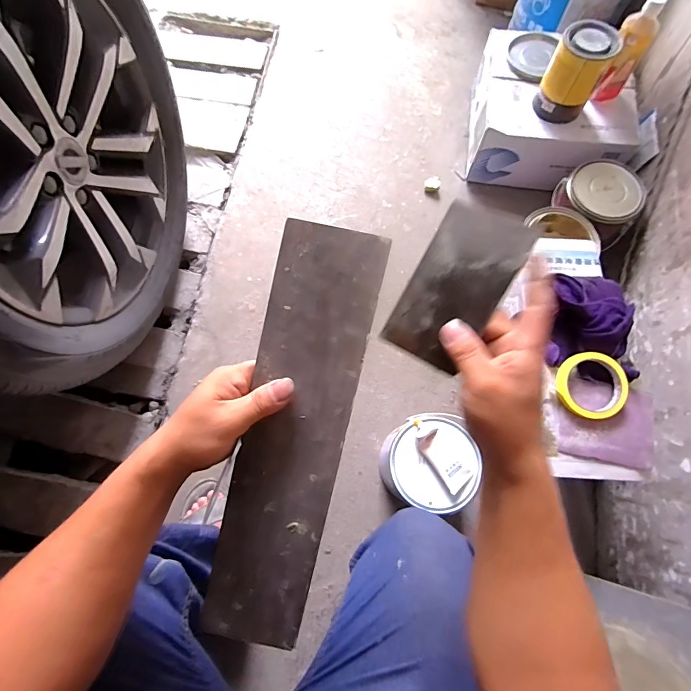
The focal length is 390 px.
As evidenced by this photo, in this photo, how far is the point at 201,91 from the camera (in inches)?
43.11

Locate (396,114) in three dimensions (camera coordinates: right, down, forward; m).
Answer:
(0.145, -0.657, 1.098)

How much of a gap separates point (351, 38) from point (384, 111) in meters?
0.326

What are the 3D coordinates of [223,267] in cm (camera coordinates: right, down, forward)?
(-28.8, -18.4, 91.0)

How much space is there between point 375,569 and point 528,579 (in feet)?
0.873

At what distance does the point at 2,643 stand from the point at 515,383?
385mm

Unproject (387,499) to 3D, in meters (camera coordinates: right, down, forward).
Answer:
(0.085, 0.313, 0.783)

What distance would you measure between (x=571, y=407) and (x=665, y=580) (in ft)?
1.190

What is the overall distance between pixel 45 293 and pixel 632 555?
42.63 inches

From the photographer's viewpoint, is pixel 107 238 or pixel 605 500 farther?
pixel 605 500

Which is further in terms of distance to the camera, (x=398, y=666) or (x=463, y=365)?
(x=398, y=666)

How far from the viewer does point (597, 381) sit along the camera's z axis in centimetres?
59.2

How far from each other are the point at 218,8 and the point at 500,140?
106.5 centimetres

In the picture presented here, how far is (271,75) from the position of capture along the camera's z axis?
1.144 metres

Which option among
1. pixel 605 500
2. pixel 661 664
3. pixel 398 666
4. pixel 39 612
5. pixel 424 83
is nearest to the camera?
pixel 39 612

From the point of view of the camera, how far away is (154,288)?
84.8cm

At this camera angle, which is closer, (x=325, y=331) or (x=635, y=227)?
(x=325, y=331)

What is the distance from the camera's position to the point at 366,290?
31.5 centimetres

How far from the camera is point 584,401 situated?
1.886 feet

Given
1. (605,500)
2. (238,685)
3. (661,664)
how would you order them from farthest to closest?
(605,500) > (238,685) > (661,664)

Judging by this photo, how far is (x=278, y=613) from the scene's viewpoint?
0.345 meters

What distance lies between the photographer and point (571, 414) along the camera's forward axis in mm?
575

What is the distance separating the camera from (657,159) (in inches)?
31.93
